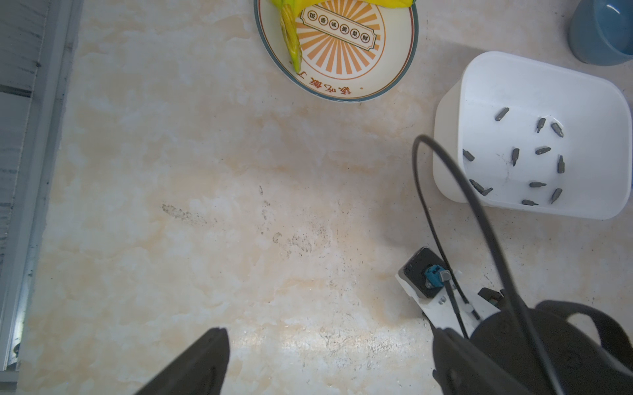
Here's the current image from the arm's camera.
Input: Estimate how much forward motion is left before the fingertips draw even with the patterned bowl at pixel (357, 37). Use cm.
Output: 28.0
Input: The patterned bowl left of the gripper?
Output: no
